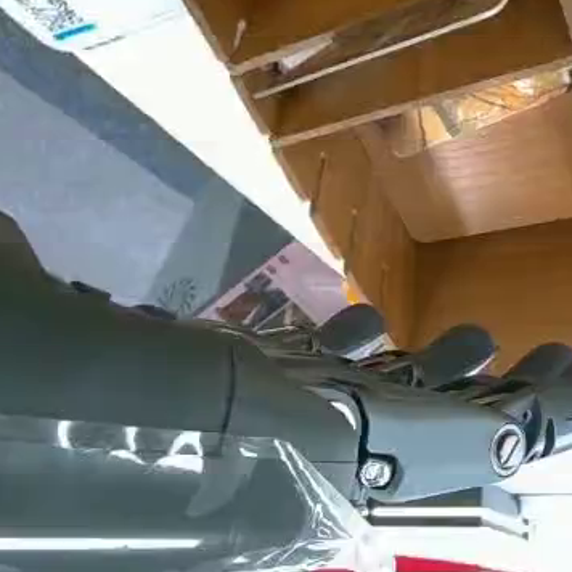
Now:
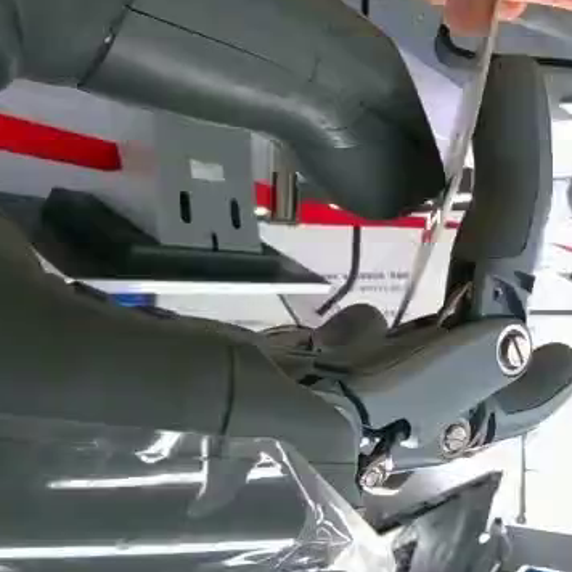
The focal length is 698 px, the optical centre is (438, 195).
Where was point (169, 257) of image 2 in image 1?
out of view
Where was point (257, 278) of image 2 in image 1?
out of view
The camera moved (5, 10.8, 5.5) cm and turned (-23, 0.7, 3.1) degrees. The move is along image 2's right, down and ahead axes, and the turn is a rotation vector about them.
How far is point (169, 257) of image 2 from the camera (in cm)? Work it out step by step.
Match in image 1: out of view, so can't triangulate
Estimated depth ~ 99.9 cm
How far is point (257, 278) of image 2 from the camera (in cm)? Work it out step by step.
Match in image 1: out of view, so can't triangulate
Estimated depth ~ 112.2 cm
